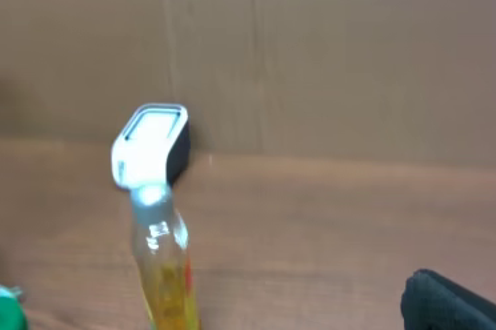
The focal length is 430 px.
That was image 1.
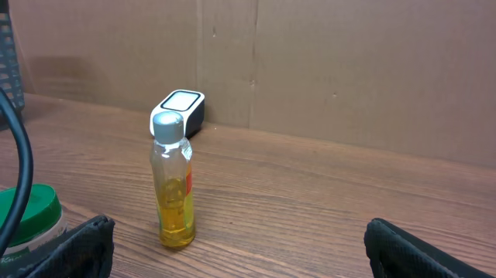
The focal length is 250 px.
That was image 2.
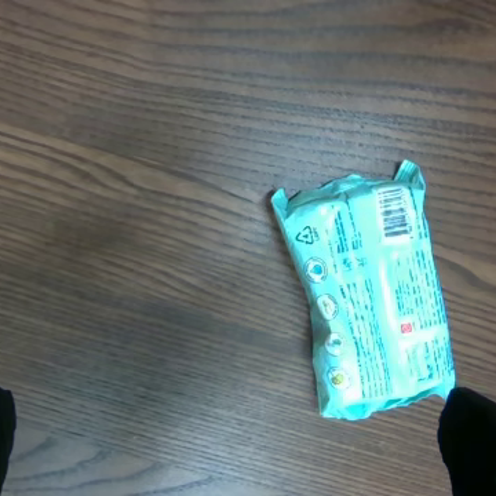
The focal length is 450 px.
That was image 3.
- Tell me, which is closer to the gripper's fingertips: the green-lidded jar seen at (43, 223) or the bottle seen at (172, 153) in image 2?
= bottle
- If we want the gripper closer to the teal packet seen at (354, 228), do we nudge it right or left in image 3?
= right
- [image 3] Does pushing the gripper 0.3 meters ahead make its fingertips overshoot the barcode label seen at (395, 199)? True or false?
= true
